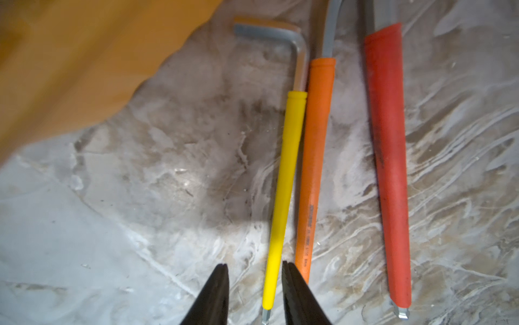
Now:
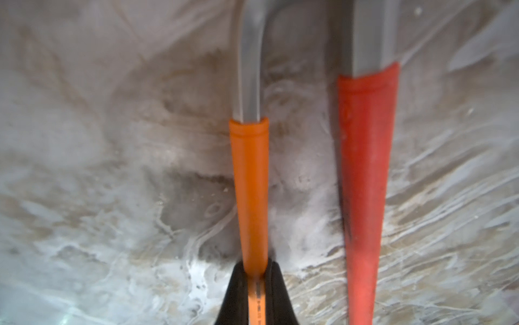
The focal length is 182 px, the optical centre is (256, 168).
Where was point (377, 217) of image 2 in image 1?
[402, 141]
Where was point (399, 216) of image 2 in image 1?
[417, 154]
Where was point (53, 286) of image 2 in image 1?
[139, 219]
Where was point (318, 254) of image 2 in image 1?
[356, 193]
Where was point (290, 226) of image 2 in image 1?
[335, 160]
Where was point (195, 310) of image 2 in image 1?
[247, 259]
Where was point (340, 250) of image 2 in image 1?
[374, 189]
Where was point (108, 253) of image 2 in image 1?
[194, 182]
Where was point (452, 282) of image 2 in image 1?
[473, 236]
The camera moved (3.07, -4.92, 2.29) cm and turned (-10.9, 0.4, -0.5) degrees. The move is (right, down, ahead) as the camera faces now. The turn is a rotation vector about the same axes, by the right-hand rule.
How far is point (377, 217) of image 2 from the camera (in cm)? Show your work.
In image 1: (402, 141)
Lens distortion: small
Without the rotation = (402, 141) rotated by (10.9, -0.4, 0.5) degrees = (407, 106)
Parallax in y = 106 - 217 = -111 px
Pixels from centre = 106 - 168 = -62 px
Depth = (focal length * move down - pixels from centre * move ahead) / parallax = (182 * (-4.92) - (-62) * 2.29) / (-111) = (-895.44 - (-141.98)) / (-111) = -753.46 / (-111) = 6.8 cm
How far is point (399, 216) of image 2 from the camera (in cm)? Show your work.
In image 1: (417, 154)
Lens distortion: small
Without the rotation = (417, 154) rotated by (10.9, -0.4, 0.5) degrees = (420, 120)
Parallax in y = 120 - 216 = -96 px
Pixels from centre = 120 - 168 = -48 px
Depth = (focal length * move down - pixels from centre * move ahead) / parallax = (182 * (-4.92) - (-48) * 2.29) / (-96) = (-895.44 - (-109.92)) / (-96) = -785.52 / (-96) = 8.2 cm
